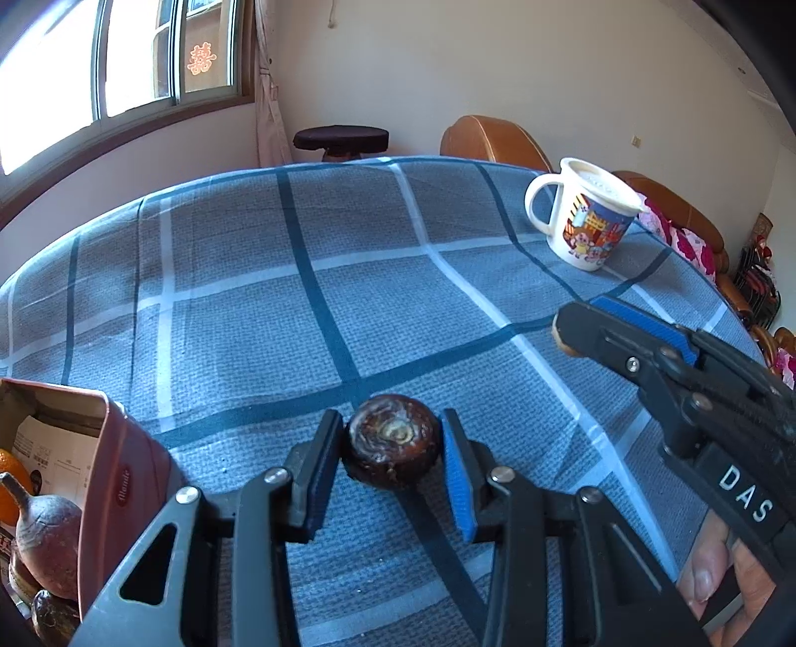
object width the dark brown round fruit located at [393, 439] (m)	0.03
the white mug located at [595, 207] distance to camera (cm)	21
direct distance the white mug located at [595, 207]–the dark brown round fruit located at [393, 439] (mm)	267
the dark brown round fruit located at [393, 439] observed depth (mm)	105
